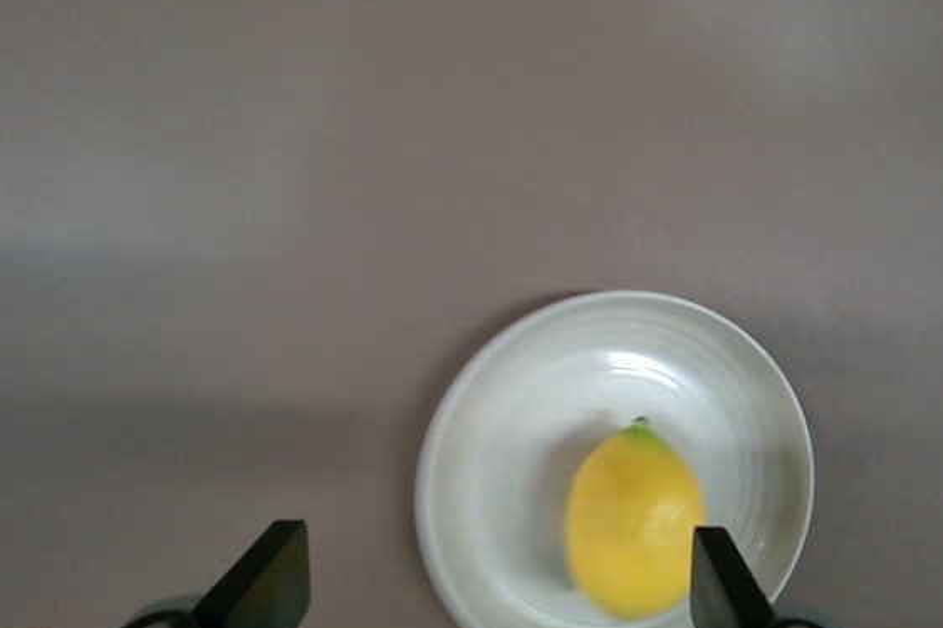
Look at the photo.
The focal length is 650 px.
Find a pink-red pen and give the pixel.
not in this picture
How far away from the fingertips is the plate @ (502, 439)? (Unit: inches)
6.1 inches
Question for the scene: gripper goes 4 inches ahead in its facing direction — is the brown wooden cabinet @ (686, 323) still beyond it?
brown wooden cabinet not found
